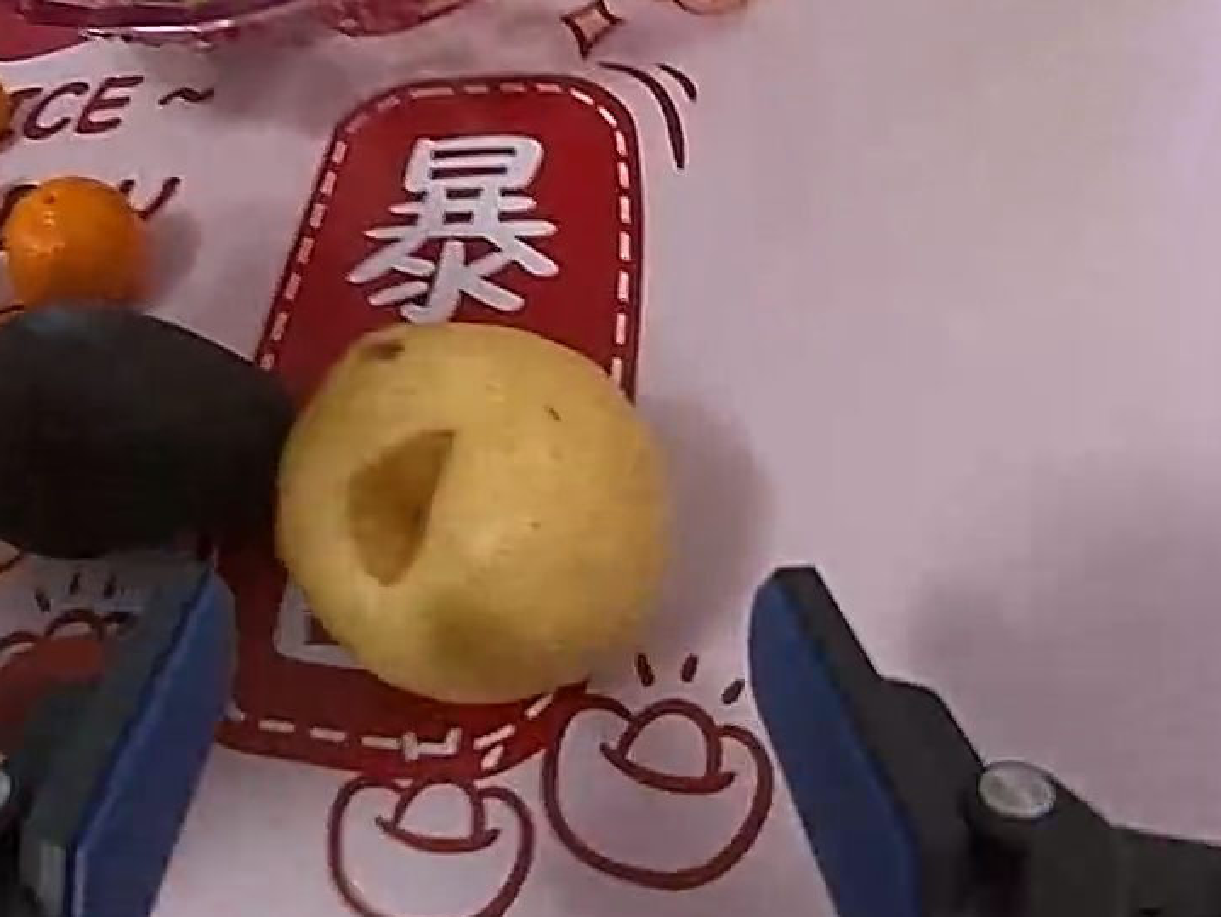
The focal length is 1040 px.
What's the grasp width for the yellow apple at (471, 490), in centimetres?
7 cm
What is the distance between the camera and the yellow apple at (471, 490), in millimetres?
160 mm
